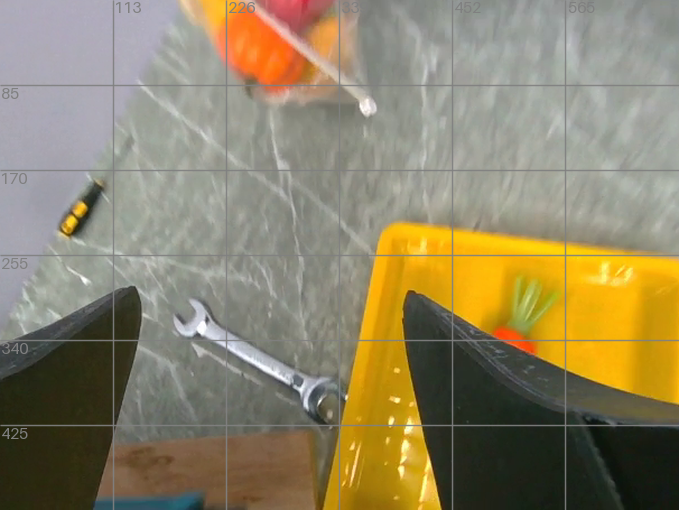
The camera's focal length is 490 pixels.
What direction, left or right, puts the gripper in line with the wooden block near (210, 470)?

Left

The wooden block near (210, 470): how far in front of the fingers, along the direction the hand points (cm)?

5.0 cm

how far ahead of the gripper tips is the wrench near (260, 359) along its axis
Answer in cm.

14.9 cm

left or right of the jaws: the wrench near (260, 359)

Left

